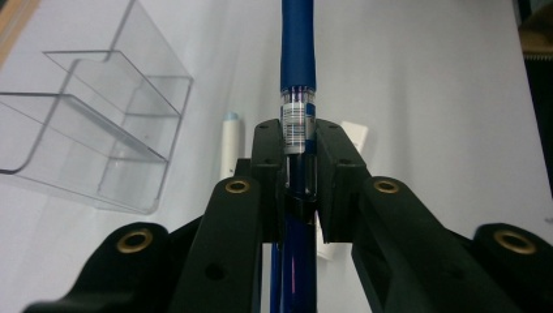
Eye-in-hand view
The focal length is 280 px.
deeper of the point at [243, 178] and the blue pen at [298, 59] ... the blue pen at [298, 59]
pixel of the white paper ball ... no white paper ball in view
